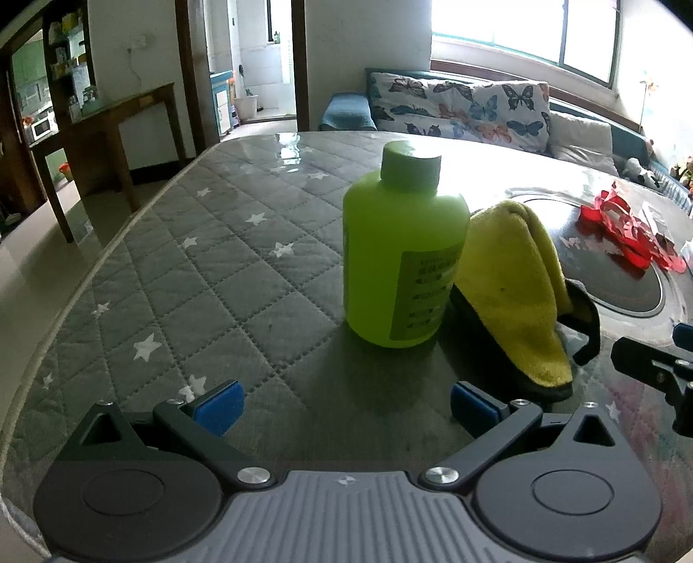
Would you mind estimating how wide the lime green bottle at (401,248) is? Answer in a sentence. I'd estimate 0.061 metres.
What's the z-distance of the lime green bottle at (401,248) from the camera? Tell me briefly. Around 0.145 metres.
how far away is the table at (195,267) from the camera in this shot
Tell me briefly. Roughly 0.269 metres.
